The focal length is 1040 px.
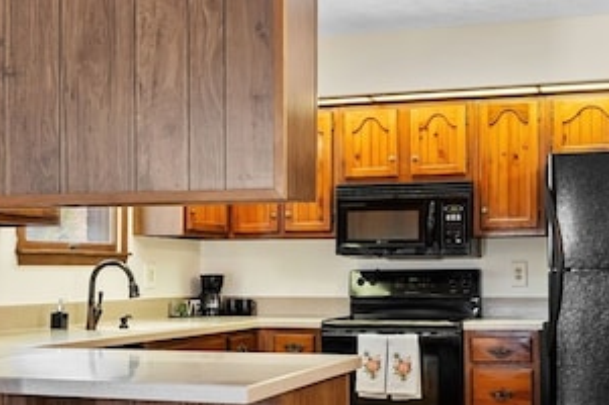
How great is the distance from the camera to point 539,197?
17.6 feet

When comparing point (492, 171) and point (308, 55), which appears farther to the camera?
point (492, 171)

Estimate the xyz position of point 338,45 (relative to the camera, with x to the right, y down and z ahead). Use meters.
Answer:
(0.18, -0.84, 5.70)

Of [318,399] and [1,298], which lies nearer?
[318,399]

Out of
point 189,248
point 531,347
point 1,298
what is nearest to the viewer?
point 1,298

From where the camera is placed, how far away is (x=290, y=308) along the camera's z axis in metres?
6.10

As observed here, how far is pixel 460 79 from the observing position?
545 cm

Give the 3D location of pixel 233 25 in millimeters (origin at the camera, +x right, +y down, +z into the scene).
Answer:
(-185, -459, 2743)

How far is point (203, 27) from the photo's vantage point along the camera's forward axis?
277cm

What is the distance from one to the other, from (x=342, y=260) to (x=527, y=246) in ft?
3.43

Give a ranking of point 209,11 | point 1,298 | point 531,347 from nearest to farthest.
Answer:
point 209,11, point 1,298, point 531,347

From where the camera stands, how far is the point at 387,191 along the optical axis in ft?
18.3

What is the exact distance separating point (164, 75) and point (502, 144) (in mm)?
2985

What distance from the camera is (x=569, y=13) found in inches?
205

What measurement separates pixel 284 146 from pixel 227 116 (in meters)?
0.18

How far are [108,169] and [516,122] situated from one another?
3.07 metres

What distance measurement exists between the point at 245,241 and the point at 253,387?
3870mm

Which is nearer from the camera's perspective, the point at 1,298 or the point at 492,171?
the point at 1,298

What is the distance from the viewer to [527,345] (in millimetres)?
5124

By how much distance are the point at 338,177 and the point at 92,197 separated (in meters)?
2.94

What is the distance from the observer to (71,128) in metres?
2.89

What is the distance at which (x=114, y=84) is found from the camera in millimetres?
2852

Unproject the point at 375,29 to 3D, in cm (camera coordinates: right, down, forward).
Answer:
(37, -90, 555)
